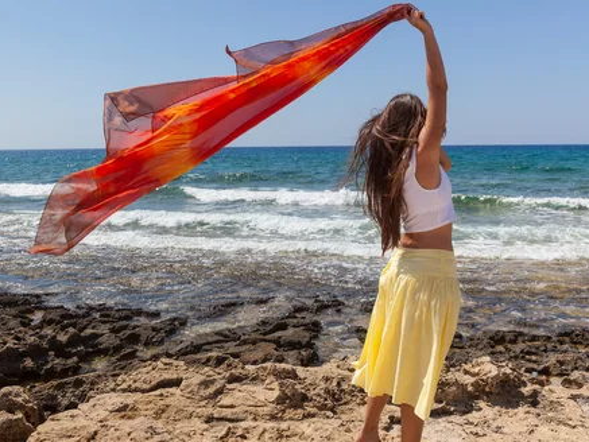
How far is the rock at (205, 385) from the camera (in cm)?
425.4
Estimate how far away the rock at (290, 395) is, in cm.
398.8
